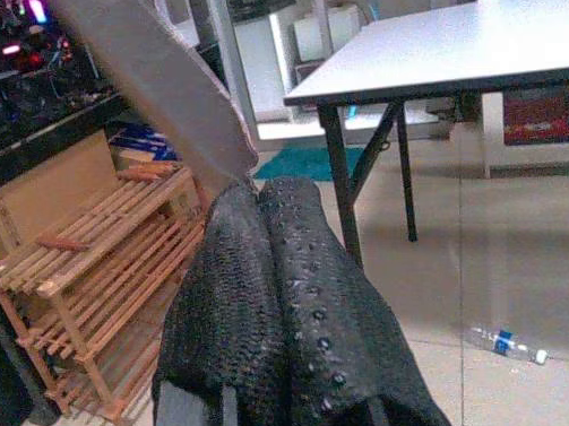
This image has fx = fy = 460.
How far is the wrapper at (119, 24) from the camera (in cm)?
9.9
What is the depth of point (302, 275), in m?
0.064
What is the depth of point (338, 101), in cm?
77.1
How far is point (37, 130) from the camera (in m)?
1.196
